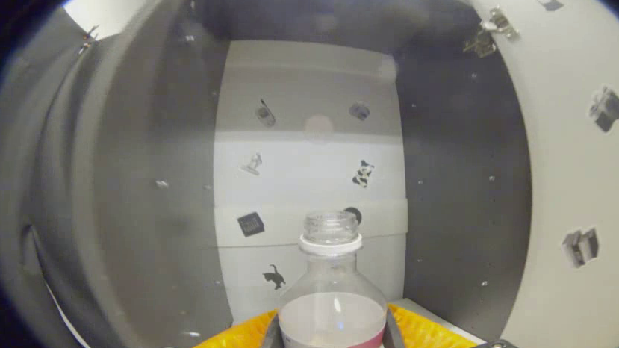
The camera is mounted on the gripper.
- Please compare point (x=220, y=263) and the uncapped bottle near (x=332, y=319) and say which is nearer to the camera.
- Looks like the uncapped bottle near (x=332, y=319).
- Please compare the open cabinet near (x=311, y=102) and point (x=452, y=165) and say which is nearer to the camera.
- Looks like point (x=452, y=165).
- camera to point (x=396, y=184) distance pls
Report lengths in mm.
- Roughly 444 millimeters from the viewpoint.
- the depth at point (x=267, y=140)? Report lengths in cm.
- 41.3 centimeters, roughly.
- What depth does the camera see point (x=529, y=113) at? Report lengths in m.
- 0.167 meters, roughly.
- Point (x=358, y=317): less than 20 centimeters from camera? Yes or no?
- Yes.
